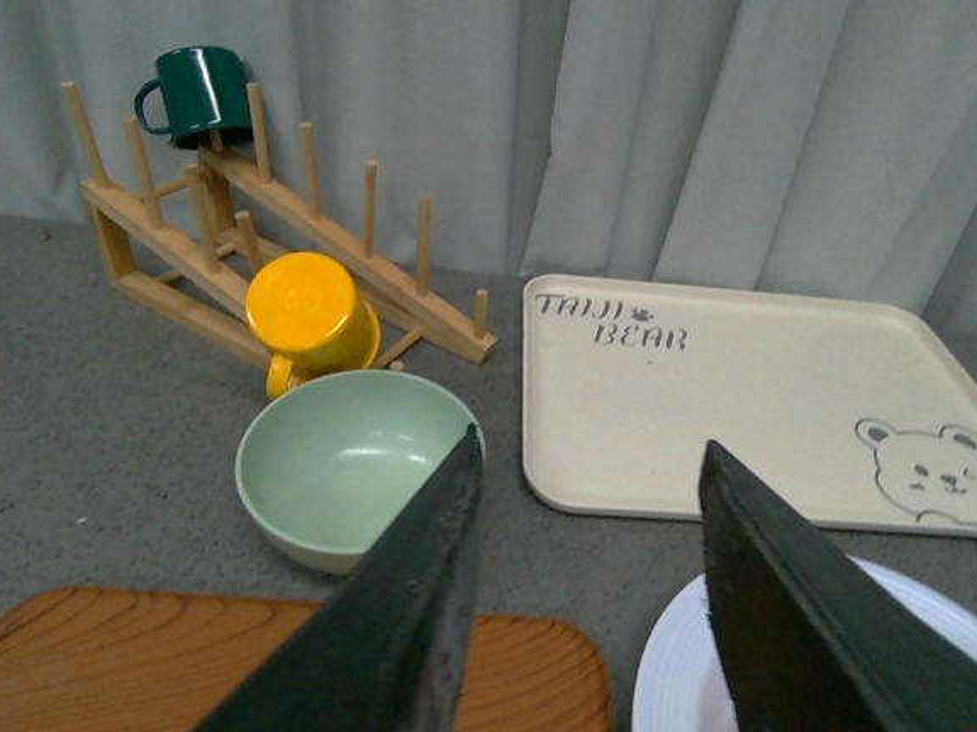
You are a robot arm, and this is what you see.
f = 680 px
Say the green cup is blown leftward. Does it drift toward the middle or the edge of the image? -> the edge
From which side should air be blown at the green cup to move it away from the photo's middle, right or left? -> right
In a right-to-left scan of the image, is the plate at <682, 697> met after or before the midpoint? -> before
